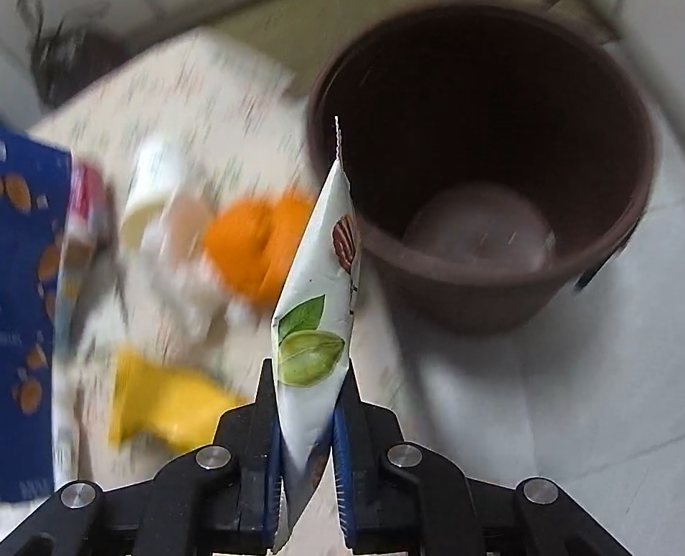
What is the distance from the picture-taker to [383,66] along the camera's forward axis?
35.7cm

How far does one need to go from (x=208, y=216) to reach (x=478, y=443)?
38.7 centimetres

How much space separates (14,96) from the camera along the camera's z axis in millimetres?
773

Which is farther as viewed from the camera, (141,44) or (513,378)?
(141,44)

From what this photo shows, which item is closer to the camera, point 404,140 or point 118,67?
point 404,140

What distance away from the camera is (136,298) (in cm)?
33.6

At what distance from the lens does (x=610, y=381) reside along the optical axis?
1.473ft

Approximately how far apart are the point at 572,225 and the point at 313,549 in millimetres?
407

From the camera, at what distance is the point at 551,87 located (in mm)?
347

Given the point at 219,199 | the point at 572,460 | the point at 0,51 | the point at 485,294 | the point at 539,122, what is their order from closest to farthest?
the point at 485,294, the point at 219,199, the point at 539,122, the point at 572,460, the point at 0,51

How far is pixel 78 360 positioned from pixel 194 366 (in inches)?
5.00

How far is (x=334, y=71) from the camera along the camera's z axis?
0.326m

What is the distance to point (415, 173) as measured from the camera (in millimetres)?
506

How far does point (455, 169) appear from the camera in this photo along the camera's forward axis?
0.527 metres

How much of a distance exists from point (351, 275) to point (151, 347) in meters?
0.263

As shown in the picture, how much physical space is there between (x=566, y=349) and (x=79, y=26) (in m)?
0.980

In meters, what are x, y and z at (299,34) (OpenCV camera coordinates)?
(-0.076, -0.470, 0.758)

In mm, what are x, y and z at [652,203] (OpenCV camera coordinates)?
(431, -97, 496)

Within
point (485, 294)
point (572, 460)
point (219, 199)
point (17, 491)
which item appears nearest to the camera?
point (17, 491)

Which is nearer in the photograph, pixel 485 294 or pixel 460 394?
pixel 485 294

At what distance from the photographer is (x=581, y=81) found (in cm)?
30.8

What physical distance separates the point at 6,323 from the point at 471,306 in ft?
1.061

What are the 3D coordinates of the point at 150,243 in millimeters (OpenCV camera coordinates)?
(-122, -21, 262)
